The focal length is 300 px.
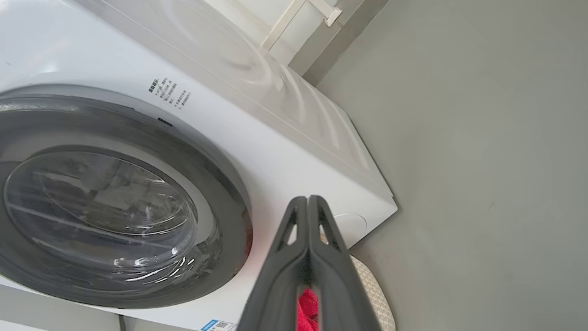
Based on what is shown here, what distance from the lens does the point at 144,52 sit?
0.387 m

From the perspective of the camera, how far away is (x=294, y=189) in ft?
1.778

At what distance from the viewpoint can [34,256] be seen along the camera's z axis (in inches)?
21.85

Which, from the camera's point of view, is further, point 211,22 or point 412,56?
point 412,56

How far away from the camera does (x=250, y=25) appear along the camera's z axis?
132.8cm

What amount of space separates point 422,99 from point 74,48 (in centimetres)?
68.1

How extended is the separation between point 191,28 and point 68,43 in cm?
22.7

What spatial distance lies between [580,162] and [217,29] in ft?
2.243

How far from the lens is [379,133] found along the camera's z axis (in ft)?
2.660

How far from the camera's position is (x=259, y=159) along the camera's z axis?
0.497m

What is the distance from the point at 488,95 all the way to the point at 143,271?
2.598ft

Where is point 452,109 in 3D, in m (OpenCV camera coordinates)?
(0.336, -0.120, 0.645)

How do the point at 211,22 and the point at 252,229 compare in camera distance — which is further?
the point at 211,22

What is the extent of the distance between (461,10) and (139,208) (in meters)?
0.882

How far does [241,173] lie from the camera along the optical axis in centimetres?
50.8

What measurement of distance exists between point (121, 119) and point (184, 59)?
0.120m

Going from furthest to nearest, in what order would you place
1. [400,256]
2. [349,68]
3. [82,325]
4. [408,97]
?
[82,325], [349,68], [408,97], [400,256]

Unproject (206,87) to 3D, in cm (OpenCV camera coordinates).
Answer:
(-12.1, -10.8, 42.3)

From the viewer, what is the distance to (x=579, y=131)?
425 millimetres

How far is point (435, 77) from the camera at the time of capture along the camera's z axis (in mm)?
734

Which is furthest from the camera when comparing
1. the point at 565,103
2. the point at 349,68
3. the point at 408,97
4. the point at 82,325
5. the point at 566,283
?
the point at 82,325

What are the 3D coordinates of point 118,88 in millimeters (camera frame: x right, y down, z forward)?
(-233, -102, 406)

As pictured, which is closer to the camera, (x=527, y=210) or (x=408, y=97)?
(x=527, y=210)
